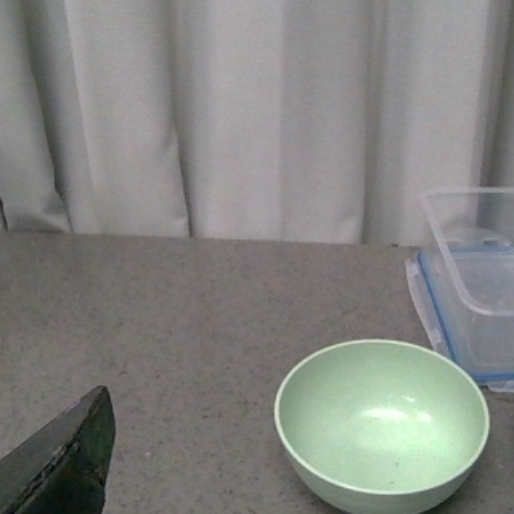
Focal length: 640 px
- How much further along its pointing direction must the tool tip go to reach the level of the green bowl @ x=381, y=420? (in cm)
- 26.4 cm
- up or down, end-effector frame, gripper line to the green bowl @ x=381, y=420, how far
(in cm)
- down by 26.0 cm
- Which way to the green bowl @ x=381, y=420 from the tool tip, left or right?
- right
